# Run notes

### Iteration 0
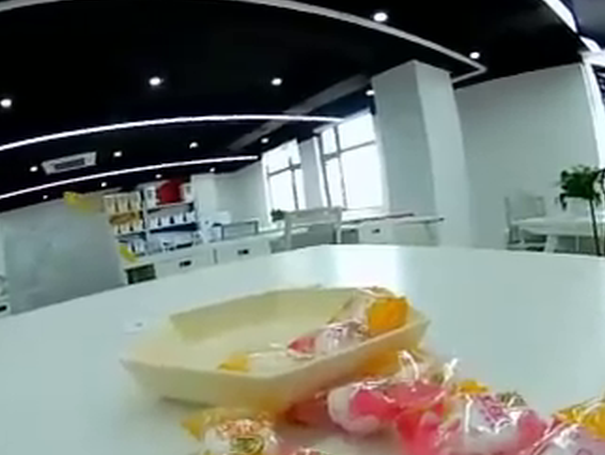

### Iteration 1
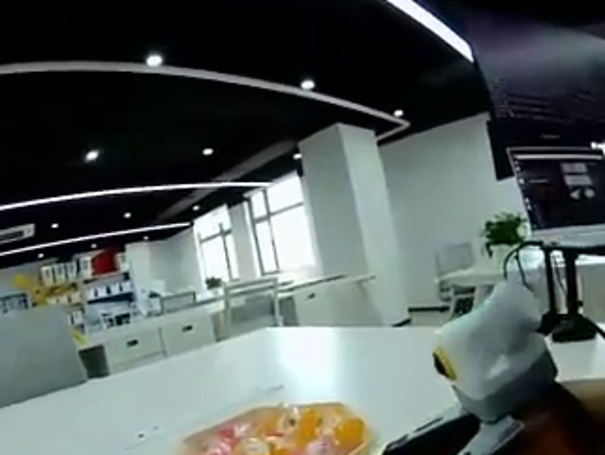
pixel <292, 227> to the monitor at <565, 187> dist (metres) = 4.86
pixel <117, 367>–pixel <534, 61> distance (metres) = 2.51
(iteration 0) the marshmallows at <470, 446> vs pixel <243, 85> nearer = marshmallows at <470, 446>
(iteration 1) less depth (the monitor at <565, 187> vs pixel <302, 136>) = monitor at <565, 187>
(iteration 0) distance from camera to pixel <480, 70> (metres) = 4.49
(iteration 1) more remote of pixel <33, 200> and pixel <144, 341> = pixel <33, 200>
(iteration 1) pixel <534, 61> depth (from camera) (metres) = 0.84
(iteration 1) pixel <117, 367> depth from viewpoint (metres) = 2.14
